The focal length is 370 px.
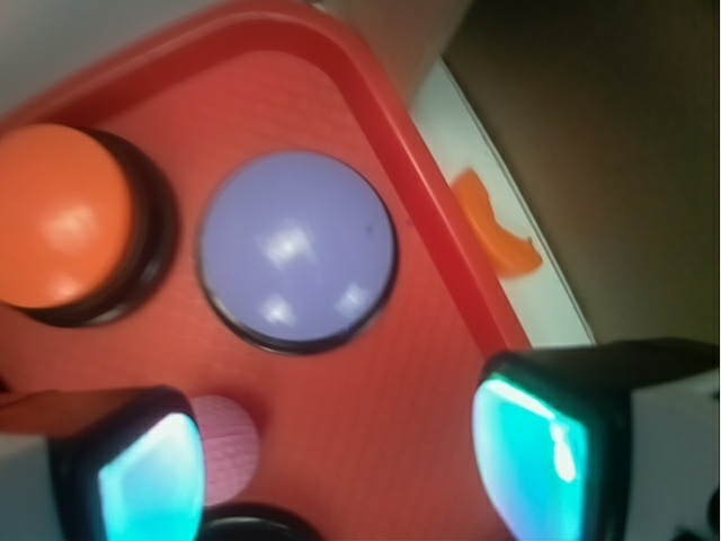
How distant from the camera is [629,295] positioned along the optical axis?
156mm

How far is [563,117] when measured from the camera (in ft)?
0.474

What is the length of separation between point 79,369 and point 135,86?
13.0 cm

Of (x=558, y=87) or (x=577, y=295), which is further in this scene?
(x=577, y=295)

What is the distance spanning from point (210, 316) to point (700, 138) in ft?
0.628

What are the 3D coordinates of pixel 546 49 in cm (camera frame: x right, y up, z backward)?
(7.9, 8.7, -13.5)

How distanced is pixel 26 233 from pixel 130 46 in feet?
0.312

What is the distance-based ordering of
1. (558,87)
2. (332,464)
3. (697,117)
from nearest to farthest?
(697,117) → (558,87) → (332,464)

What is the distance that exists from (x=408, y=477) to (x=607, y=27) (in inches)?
7.63

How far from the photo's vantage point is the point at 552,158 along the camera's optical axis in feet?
0.522

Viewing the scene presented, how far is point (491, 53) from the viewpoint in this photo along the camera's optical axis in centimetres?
15.9

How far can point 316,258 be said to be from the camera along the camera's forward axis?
0.435 feet

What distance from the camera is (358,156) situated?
0.177 meters

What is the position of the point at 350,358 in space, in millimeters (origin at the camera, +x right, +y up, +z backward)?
(4, -38, -171)

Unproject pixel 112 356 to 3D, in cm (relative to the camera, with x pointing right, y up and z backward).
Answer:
(-10.2, -3.6, -16.0)

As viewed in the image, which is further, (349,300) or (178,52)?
(178,52)

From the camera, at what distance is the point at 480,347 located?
0.572 ft

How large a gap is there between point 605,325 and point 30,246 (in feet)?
0.823

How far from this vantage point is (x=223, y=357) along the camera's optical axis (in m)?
0.165

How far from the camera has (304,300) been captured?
0.436 feet

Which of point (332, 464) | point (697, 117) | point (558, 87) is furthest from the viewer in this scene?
point (332, 464)
